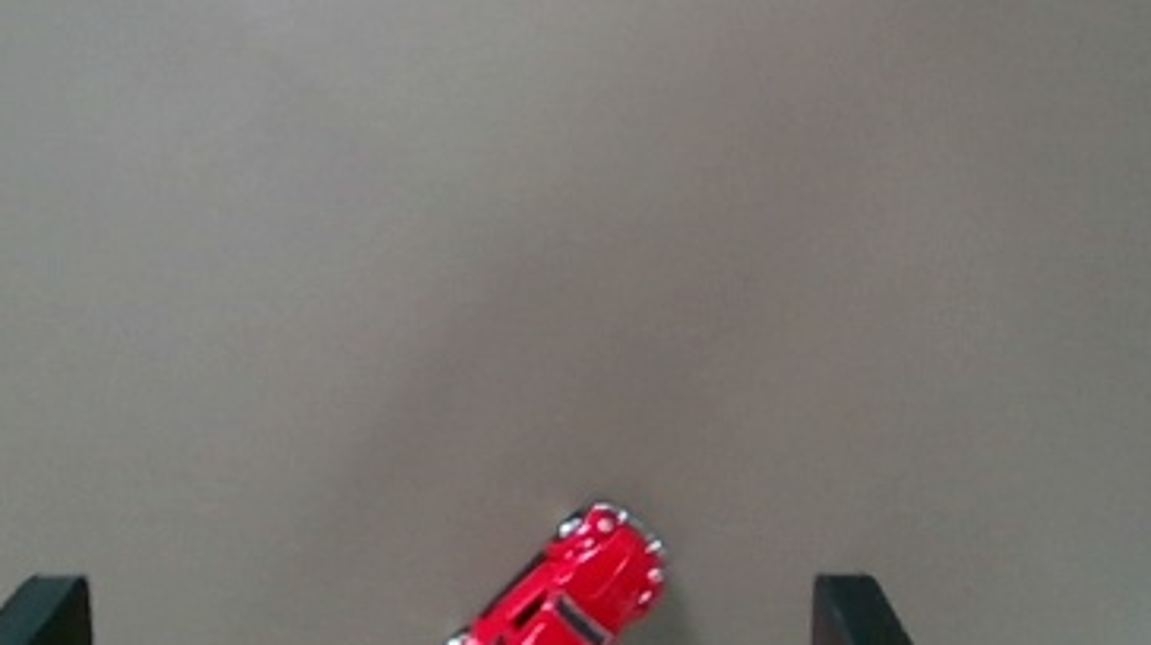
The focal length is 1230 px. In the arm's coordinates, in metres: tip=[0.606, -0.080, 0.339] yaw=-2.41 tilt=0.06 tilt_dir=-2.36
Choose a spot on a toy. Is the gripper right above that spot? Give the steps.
Toy: at (548, 627)
Spot straight below the gripper: (455, 219)
Error right in the image ≈ 0.033 m
Error up in the image ≈ -0.163 m
Image right, in the arm's axes = (cos(yaw), sin(yaw)) = (cos(-2.41), sin(-2.41)) = (-0.744, -0.668)
Image up, in the arm's axes = (-sin(yaw), cos(yaw)) = (0.668, -0.744)
Move = error right · image right + error up · image up = 0.033 · (-0.744, -0.668) + (-0.163) · (0.668, -0.744) = (-0.133, 0.099) m
New position = tip + move = (0.606, -0.080) + (-0.133, 0.099) = (0.473, 0.019) m
Length of the move = √((-0.133)² + 0.099²) = 0.166 m
Lined up (within 0.02 m)? 0.166 ≥ 0.02, so no
